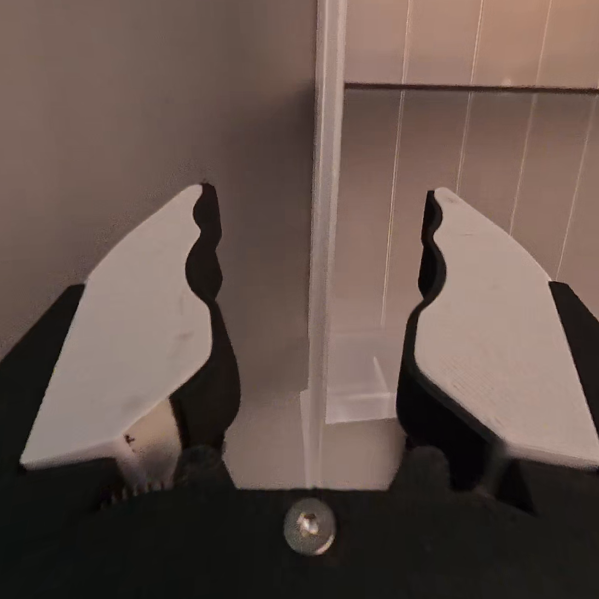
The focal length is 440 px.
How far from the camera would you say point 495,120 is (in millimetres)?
202

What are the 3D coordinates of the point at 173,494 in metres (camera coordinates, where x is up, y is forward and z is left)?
(-0.022, 0.059, 0.015)

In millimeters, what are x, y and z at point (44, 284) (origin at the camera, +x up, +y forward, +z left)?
(10, 219, 121)

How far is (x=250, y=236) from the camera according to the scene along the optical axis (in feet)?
0.717

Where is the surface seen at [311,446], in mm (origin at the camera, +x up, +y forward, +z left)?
(-52, 176, -5)

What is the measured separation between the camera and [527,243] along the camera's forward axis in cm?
23.7

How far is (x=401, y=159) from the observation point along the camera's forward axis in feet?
0.680

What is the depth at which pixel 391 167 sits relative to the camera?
0.685ft

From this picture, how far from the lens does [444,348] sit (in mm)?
77

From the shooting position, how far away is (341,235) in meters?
0.224

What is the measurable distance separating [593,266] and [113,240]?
26.2 centimetres

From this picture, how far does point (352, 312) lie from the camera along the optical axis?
0.246m

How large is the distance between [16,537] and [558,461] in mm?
69

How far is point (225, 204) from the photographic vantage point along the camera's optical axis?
0.687 ft
